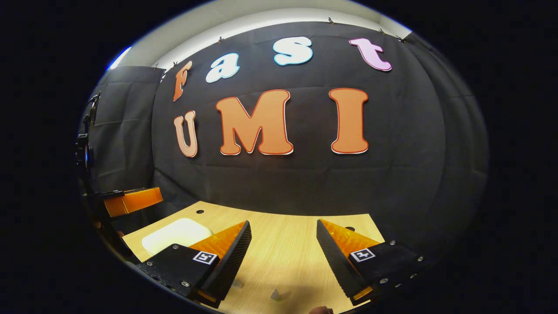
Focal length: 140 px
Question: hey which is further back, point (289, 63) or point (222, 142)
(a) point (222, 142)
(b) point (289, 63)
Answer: a

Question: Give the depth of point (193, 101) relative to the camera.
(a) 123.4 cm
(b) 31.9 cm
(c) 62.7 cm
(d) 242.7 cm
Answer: c

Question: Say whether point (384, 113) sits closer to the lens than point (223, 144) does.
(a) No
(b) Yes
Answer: b

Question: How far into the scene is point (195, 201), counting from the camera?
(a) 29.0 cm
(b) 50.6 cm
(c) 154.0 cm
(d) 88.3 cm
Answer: d

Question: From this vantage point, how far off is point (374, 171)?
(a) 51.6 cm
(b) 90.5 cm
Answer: a

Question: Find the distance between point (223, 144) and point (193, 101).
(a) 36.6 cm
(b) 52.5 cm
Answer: a

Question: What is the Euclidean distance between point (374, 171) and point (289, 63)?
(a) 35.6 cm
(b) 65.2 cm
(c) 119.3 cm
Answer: b

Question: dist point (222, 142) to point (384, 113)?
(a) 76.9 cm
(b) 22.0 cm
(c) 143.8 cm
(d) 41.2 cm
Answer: a

